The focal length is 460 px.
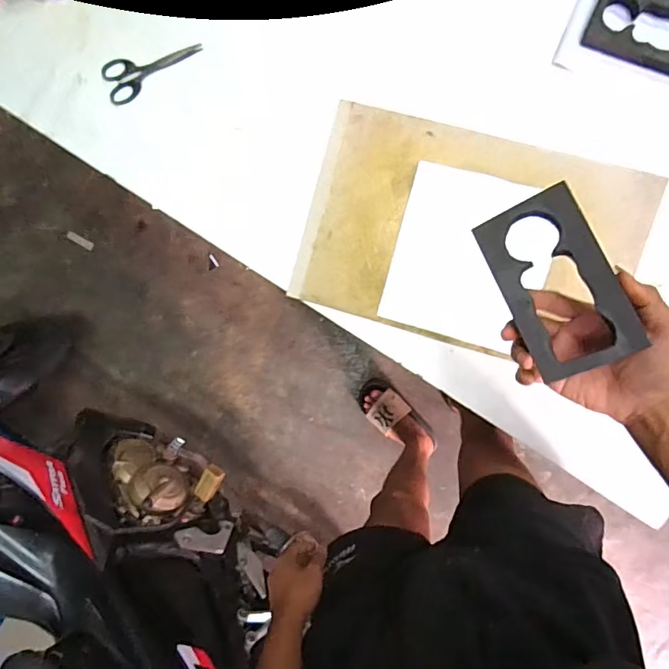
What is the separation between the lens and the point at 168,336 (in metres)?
1.398

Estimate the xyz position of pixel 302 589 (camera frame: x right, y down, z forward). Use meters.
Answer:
(-0.040, 0.321, 0.582)

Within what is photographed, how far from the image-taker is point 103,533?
952 mm

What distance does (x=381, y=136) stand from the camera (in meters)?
0.648

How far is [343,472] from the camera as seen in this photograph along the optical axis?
4.641 feet

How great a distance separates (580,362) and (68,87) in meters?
0.789

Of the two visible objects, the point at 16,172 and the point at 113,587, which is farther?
the point at 16,172

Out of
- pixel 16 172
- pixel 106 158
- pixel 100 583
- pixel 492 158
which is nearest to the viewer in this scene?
pixel 492 158

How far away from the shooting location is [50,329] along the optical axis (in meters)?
1.372

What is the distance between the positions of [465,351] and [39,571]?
2.931ft

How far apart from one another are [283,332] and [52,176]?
845 millimetres

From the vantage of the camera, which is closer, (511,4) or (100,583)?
(511,4)

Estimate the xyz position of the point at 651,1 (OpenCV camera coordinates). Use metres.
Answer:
(0.406, -0.428, 0.592)

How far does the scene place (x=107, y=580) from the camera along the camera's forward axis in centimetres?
91.2

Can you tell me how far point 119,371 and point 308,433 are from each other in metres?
0.623

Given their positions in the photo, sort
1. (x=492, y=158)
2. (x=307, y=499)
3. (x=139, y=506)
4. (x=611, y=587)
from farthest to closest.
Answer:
(x=307, y=499), (x=139, y=506), (x=492, y=158), (x=611, y=587)

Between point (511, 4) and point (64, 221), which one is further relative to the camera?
point (64, 221)

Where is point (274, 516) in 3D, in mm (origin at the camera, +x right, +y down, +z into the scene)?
(-182, 556, 1407)

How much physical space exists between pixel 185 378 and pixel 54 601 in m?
0.649

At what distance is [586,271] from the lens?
36.9 cm

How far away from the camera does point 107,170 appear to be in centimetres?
69.3

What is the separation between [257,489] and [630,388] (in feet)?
4.070

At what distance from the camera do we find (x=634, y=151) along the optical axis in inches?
24.70
